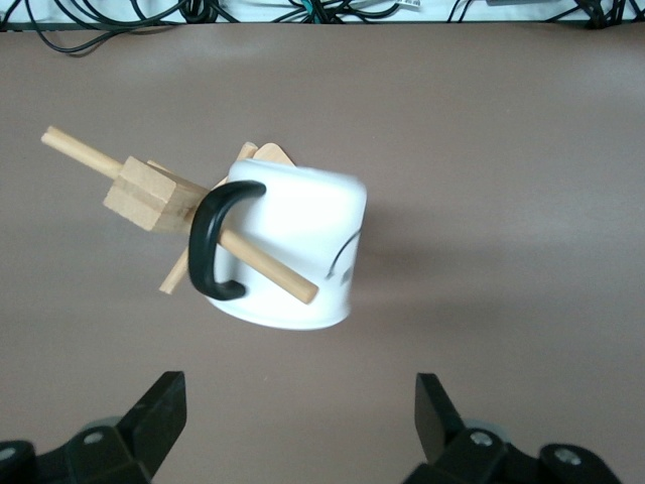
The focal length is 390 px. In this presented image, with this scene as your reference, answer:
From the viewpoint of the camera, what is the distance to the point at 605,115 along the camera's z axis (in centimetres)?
50.2

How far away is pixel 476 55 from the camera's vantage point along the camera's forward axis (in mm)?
503

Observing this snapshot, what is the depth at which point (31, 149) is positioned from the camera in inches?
20.15

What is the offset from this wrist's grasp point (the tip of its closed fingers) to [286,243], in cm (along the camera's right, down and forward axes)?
(-1.2, -6.4, 5.9)

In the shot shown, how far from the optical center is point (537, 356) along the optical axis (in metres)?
0.505

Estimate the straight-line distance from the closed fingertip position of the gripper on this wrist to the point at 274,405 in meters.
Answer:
0.379

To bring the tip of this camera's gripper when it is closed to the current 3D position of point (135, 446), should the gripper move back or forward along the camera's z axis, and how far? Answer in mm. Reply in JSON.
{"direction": "back", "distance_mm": 50}

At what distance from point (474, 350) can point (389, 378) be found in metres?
0.116

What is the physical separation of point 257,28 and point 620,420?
2.282 feet

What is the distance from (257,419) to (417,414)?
0.415 m

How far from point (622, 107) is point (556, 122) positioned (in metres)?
0.086

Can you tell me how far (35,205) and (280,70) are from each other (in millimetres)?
369

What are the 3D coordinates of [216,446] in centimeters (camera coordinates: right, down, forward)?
(-14.4, 26.3, 51.1)

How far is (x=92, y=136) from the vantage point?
1.675 feet

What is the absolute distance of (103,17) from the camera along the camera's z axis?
0.498m

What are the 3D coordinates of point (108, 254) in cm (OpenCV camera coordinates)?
(-28.6, 1.1, 51.1)

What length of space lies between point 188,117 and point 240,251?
0.389 m

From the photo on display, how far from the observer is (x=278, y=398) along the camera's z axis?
1.670 ft

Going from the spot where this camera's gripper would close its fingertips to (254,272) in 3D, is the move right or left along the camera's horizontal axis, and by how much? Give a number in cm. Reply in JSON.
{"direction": "left", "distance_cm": 2.9}

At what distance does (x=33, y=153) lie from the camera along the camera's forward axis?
1.679 ft

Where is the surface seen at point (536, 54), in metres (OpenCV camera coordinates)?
(0.274, -0.248, 0.502)

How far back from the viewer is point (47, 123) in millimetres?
512
